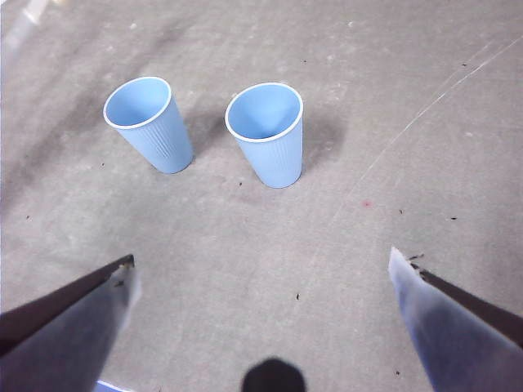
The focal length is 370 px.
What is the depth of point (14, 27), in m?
0.794
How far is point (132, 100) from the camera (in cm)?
45.6
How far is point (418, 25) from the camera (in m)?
0.556
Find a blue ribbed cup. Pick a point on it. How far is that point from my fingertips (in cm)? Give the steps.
Where the fingertips would meet: pixel (267, 265), depth ≈ 13.4 cm
Blue ribbed cup: pixel (140, 109), depth ≈ 46.8 cm
Ahead = object depth − fingertip depth = 46.8 − 13.4 = 33.4 cm
Right of the fingertips ≈ -16.1 cm
Down from the fingertips ≈ -13.4 cm
Distance = √(ahead² + right² + down²) = √(33.4² + (-16.1)² + (-13.4)²) = 39.4 cm
